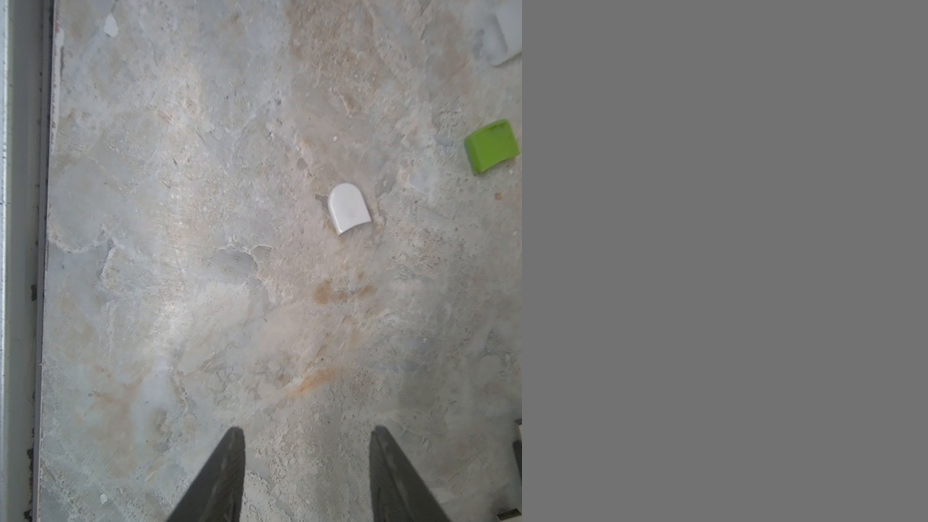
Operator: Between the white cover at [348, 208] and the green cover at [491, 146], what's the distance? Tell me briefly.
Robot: Roughly 7.2 centimetres.
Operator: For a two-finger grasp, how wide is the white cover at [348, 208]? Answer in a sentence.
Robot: It measures about 1.8 centimetres.
